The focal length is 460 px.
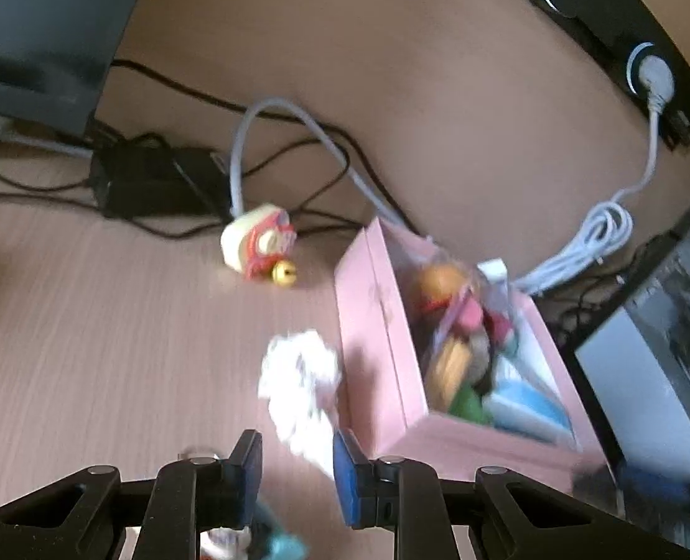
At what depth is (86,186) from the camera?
1.007ft

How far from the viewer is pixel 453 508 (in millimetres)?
87

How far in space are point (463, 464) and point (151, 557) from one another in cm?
24.6

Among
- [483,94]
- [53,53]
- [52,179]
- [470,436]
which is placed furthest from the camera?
[483,94]

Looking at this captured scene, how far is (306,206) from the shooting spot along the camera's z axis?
0.441 meters

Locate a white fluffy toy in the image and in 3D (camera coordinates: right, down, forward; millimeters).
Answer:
[301,380], at (-22, 52, 238)

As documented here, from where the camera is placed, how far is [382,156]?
42.0 centimetres

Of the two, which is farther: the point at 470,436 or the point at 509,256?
the point at 509,256

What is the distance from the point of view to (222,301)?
313 mm

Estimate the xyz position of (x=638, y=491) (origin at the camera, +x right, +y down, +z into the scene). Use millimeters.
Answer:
(302, 199, 366)

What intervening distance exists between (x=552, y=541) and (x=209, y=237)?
33.4cm

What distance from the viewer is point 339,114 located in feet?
1.278

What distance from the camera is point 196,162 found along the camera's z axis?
354 millimetres

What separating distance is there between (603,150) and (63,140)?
530mm

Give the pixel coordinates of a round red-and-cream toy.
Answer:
(261, 243)

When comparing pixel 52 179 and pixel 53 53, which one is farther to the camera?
pixel 52 179

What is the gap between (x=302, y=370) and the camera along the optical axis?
0.804 feet

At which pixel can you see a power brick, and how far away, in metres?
(152, 184), 0.317 metres

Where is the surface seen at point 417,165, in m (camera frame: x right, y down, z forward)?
(0.070, -0.109, 0.431)

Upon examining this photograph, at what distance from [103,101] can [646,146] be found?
55.4cm
